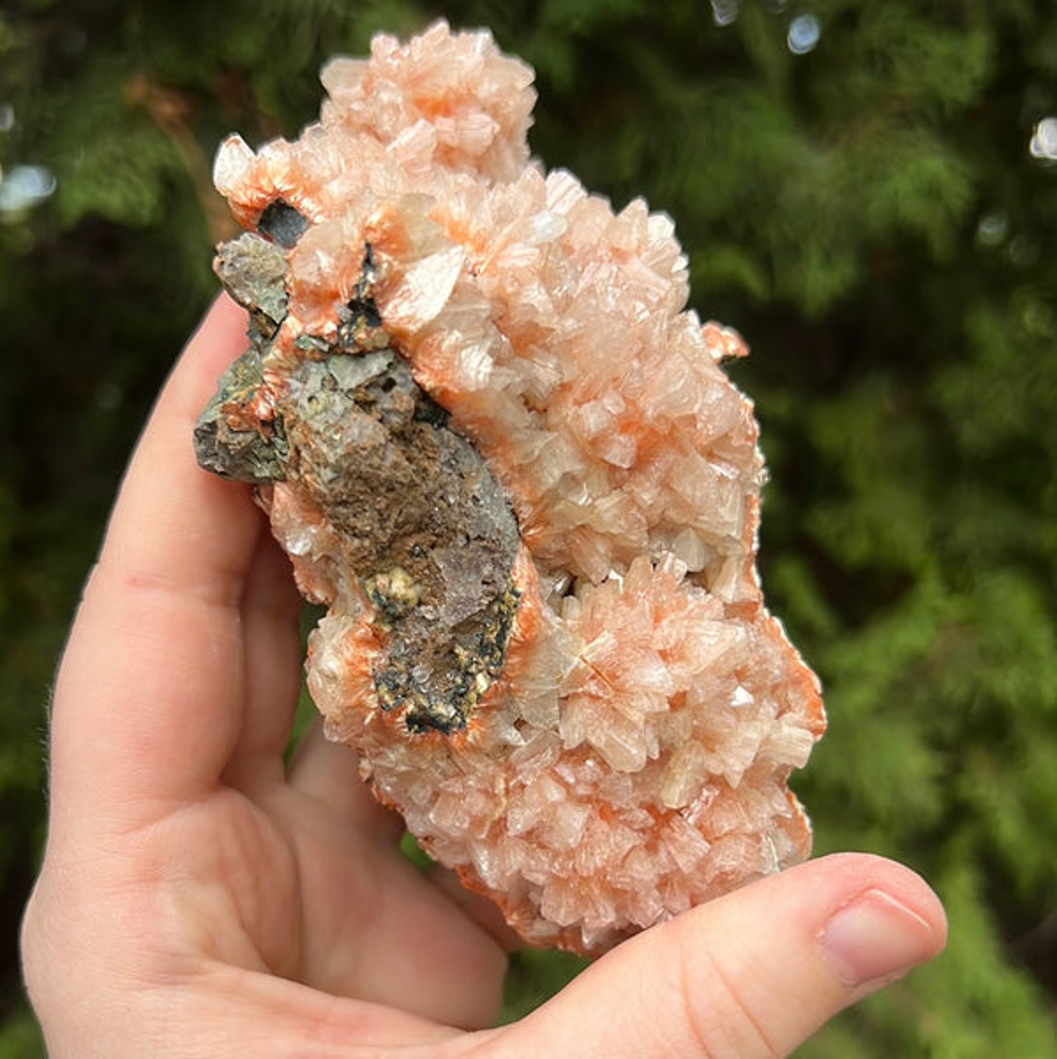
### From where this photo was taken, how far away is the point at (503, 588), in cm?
20 cm

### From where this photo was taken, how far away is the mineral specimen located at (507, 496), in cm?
21 cm

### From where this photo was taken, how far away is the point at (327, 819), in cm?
26 cm

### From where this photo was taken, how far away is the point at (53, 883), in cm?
22 cm

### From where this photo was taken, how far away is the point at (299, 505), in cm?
21 cm

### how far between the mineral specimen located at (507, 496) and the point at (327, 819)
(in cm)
8 cm

